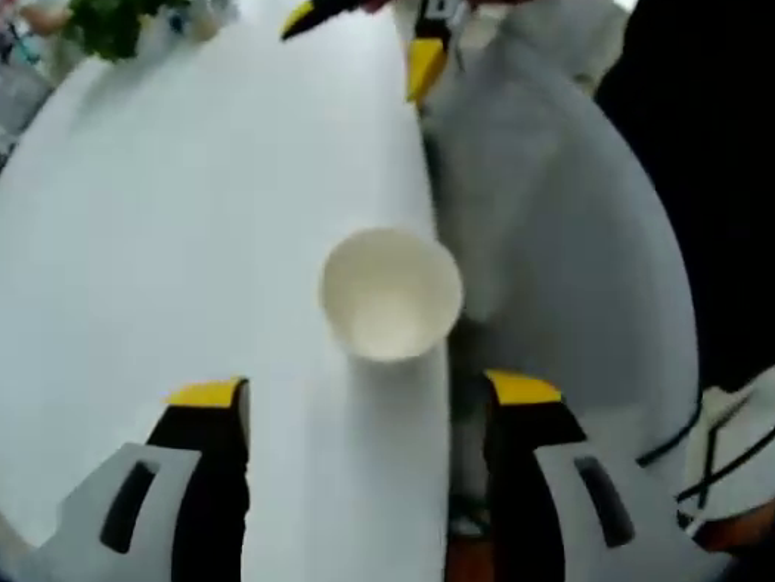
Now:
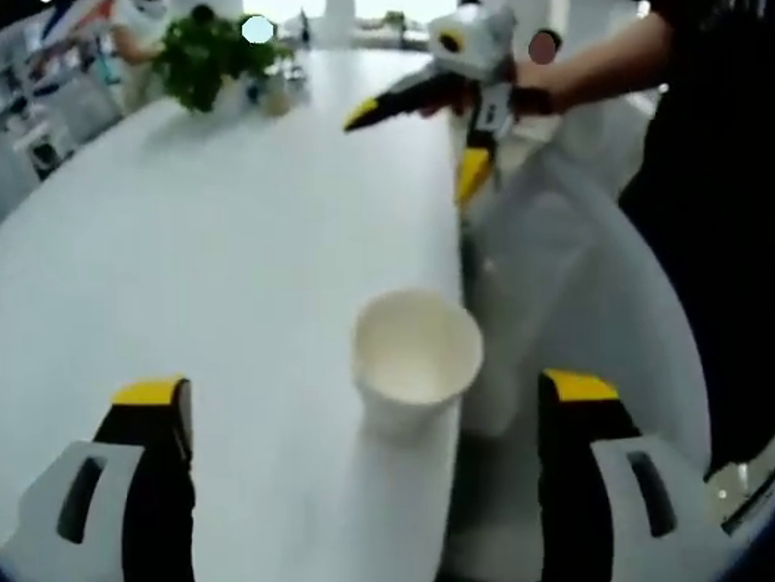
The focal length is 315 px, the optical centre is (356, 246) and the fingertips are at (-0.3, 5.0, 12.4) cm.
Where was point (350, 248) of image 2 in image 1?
[307, 170]
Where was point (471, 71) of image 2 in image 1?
out of view
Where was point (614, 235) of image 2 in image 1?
[588, 131]
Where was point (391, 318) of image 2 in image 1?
[361, 262]
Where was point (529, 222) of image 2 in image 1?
[492, 111]
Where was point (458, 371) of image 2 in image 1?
[439, 314]
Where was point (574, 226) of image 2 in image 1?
[542, 118]
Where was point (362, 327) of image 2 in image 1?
[330, 283]
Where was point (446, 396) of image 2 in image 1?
[430, 344]
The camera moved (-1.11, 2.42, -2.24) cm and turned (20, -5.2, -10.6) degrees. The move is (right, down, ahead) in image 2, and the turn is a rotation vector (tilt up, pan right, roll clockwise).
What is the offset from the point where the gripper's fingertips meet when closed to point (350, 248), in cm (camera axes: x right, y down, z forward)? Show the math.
In image 1: (307, 170)
Lens distortion: too large to triangulate
Depth by eye ≈ 37.7 cm
Right of the camera = (x - centre x) × depth / focal length = (350 - 356) × 37.7 / 315 = -0.7 cm
Down from the camera = (y - centre y) × depth / focal length = (248 - 246) × 37.7 / 315 = 0.2 cm
From the fingertips = (right, down, depth) - fingertips = (-0.7, 0.2, 37.7) - (-0.3, 5.0, 12.4) = (-0.4, -4.8, 25.3) cm
Is that point where the fingertips would close? no
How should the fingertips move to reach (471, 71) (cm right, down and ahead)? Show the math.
In image 1: out of view, so can't triangulate
Depth by eye ≈ 24.6 cm
Right of the camera ≈ 10.7 cm
Down from the camera ≈ -16.2 cm
From the fingertips = (right, down, depth) - fingertips = (10.7, -16.2, 24.6) - (-0.3, 5.0, 12.4) = (11.0, -21.2, 12.2) cm
Is that point where the fingertips would close? no
